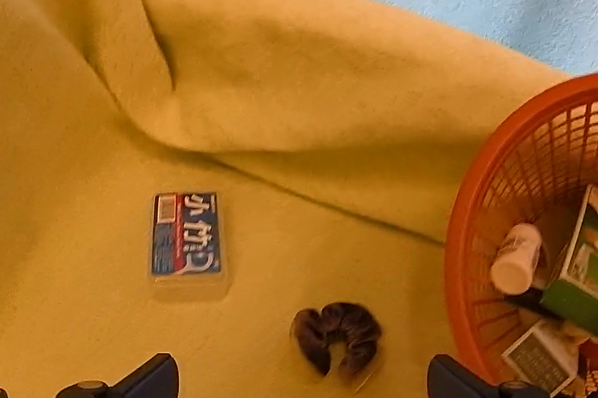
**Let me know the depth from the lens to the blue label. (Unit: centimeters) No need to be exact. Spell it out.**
Thirty-one centimetres.

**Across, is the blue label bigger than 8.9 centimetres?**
No.

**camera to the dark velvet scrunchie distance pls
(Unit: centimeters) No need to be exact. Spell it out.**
Thirty-two centimetres.

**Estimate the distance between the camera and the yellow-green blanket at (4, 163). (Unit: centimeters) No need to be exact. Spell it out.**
Twenty-five centimetres.

